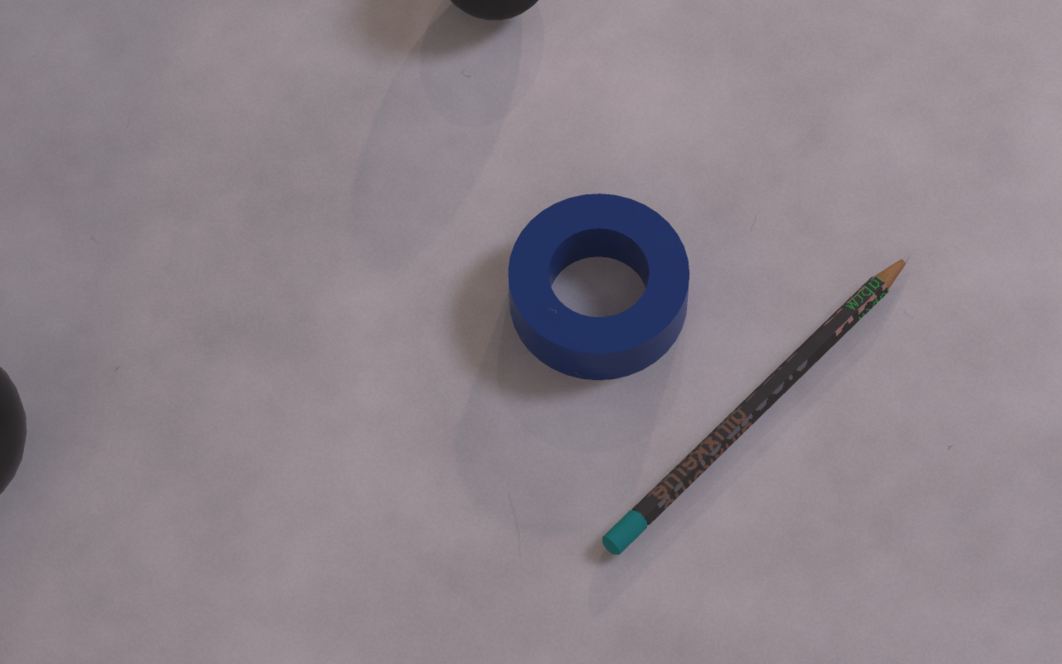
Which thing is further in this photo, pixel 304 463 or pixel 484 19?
pixel 484 19

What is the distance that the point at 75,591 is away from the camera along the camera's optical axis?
88.8 cm

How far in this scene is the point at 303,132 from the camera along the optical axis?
0.96 m

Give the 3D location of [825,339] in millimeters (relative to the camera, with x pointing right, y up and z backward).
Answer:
(93, -2, -916)

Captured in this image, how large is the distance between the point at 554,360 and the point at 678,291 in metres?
0.04

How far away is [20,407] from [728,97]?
0.849 ft

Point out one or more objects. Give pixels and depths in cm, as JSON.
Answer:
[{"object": "pencil", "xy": [750, 410], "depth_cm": 90.5}]

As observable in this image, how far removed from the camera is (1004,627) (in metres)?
0.88

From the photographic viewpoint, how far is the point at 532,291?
0.91 m

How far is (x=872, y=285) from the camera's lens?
925 mm

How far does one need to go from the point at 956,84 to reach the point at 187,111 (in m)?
0.26

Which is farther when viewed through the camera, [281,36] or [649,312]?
[281,36]

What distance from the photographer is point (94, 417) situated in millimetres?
915

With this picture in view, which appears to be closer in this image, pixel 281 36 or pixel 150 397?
pixel 150 397

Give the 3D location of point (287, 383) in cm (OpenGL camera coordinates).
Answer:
(-7.8, -1.7, -92.0)

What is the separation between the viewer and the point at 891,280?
927mm

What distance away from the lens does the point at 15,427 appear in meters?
0.87

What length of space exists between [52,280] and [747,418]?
0.23m
